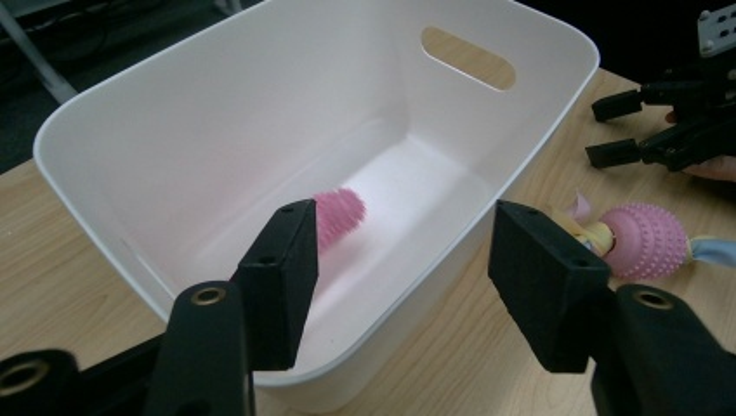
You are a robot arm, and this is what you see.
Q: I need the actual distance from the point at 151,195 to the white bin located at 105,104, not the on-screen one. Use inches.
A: Approx. 2.5 inches.
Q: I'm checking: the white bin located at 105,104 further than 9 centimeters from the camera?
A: Yes.
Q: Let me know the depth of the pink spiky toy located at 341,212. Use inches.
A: Approx. 10.9 inches.
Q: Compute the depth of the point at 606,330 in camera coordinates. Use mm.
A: Approx. 69 millimeters.
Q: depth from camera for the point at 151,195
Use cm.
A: Approx. 23.5 centimeters.
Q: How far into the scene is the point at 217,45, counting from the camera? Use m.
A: Approx. 0.224 meters.
